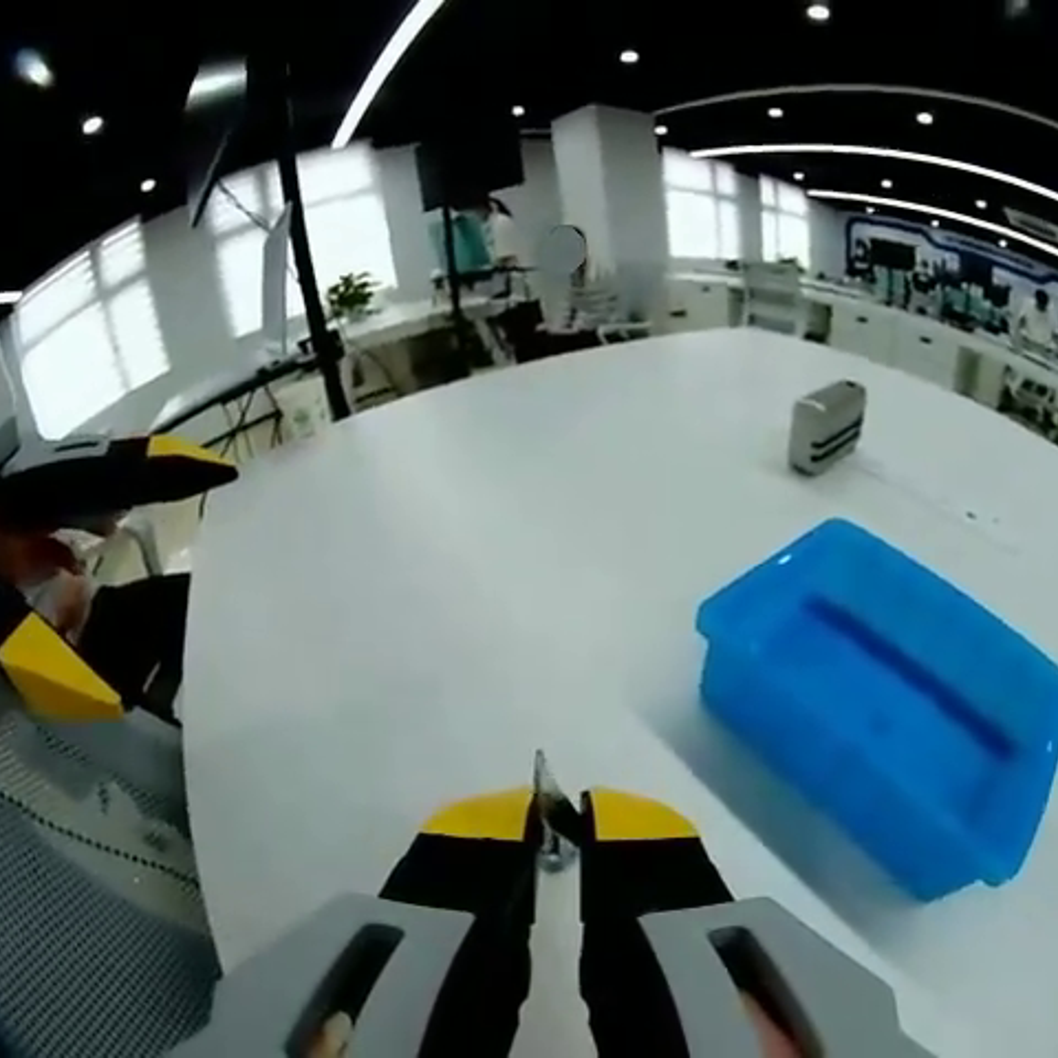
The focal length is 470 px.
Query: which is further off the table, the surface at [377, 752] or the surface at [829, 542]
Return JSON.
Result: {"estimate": "surface at [829, 542]"}
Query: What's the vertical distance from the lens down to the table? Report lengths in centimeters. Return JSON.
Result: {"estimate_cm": 18.1}
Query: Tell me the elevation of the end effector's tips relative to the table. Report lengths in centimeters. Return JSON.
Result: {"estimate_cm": 5.5}
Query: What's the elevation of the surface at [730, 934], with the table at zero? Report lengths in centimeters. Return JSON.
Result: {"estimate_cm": 10.9}
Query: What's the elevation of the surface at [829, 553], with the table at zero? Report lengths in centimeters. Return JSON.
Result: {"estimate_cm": 3.8}
